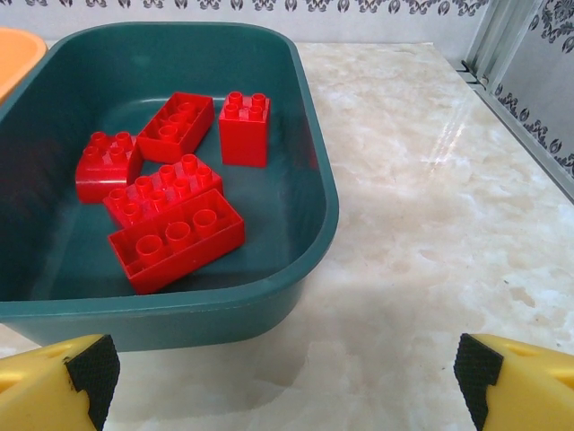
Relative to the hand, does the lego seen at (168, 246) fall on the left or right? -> Left.
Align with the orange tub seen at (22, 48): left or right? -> Left.
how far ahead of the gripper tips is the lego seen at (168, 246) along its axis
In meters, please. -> 0.091 meters.
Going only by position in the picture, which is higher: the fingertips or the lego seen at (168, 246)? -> The lego seen at (168, 246).
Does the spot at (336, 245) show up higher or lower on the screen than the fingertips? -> Higher.
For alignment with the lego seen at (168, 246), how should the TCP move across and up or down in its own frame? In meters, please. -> Left by 0.062 meters, then down by 0.020 meters.
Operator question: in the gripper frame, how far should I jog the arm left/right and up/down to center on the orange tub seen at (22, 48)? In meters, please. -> Left by 0.189 meters, then up by 0.073 meters.
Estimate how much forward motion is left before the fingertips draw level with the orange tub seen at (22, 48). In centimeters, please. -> 21.1 centimeters.
